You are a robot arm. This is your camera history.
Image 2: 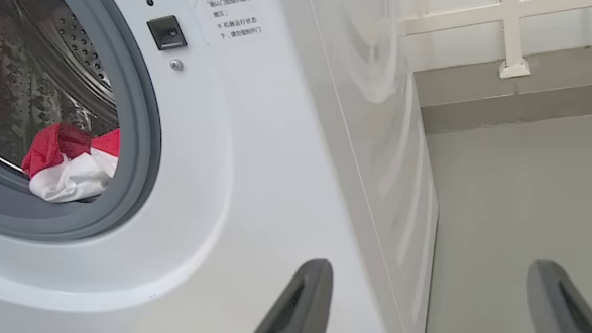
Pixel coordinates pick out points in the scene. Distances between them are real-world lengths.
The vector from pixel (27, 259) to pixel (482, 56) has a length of 1152 mm.
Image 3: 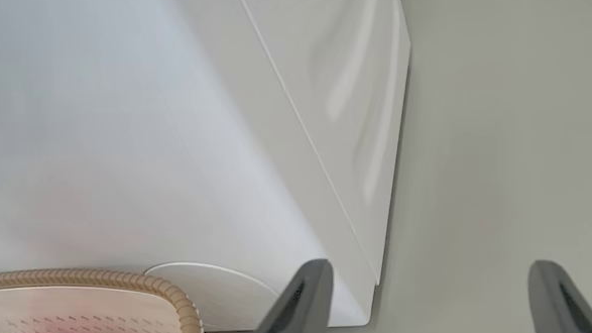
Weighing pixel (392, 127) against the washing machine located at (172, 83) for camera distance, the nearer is the washing machine located at (172, 83).
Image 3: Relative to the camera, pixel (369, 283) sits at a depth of 412 mm.
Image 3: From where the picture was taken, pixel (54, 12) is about 241 mm away.
